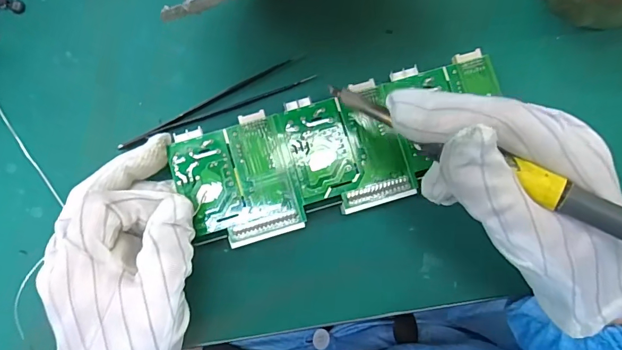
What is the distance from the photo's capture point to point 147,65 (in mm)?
269

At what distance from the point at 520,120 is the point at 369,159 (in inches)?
3.67

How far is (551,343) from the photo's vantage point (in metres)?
0.247

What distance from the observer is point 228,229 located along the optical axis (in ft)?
0.811

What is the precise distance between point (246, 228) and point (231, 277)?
4.3cm

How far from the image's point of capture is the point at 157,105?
269 mm

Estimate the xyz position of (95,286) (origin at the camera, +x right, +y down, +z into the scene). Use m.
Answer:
(-0.102, 0.053, 0.198)

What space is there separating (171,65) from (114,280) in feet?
0.459

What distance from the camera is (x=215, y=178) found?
25.0 cm

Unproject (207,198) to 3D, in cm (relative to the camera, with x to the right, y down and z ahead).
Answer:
(-6.2, 1.4, 24.9)

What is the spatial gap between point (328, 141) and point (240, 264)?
9.9cm

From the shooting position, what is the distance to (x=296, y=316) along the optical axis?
280mm

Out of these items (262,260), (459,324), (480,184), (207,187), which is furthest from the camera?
(459,324)

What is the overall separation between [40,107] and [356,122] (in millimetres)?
198

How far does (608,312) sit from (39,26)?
1.174ft

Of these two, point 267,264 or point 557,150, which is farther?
point 267,264

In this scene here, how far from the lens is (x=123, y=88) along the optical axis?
0.267 m

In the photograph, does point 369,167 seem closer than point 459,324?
Yes

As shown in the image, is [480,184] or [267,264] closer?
[480,184]

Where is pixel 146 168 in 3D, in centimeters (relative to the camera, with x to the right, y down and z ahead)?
(-9.5, -0.4, 24.0)

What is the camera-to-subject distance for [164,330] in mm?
203

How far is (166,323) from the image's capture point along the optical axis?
203 millimetres

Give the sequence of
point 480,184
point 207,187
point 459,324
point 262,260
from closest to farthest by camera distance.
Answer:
point 480,184 < point 207,187 < point 262,260 < point 459,324
